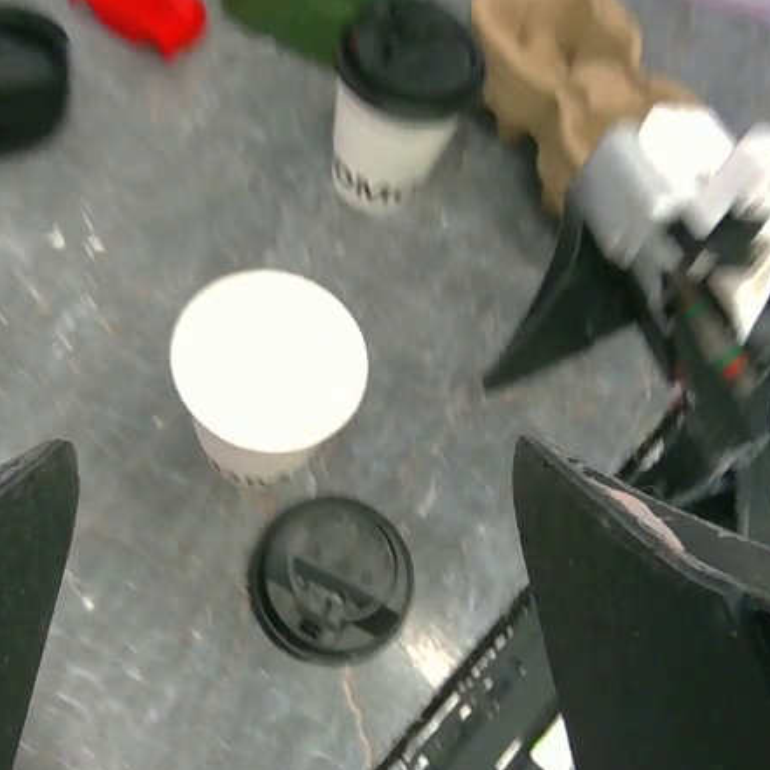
How far off is the black lid at x=411, y=63 from whoever took this picture in inches?
16.7 in
distance left right from fingers to the black lid at x=411, y=63 in inches?
right by 2.6 in
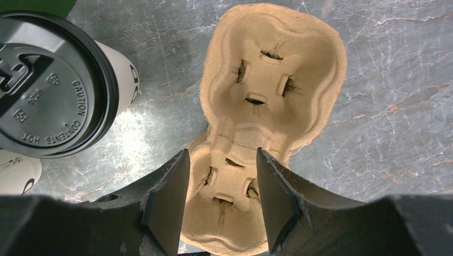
How far off is the black lid at x=59, y=86 from whoever took this picture in inches?
5.2 in
distance left right from fingers to the black lid at x=59, y=86 in inches?
left by 3.7 in
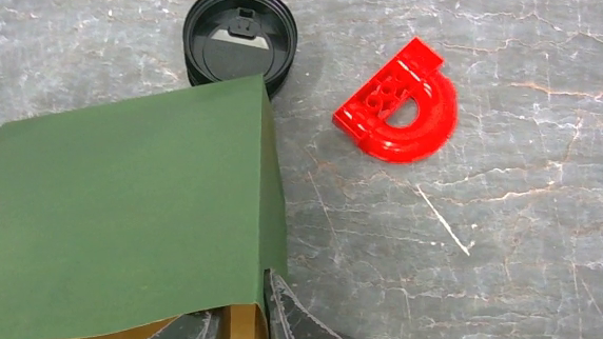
How far off is the black lid at x=238, y=33 from whoever took this picture in inches?
14.8 in
distance left right from fingers to the black lid at x=238, y=33 in inches?
left by 0.3 in
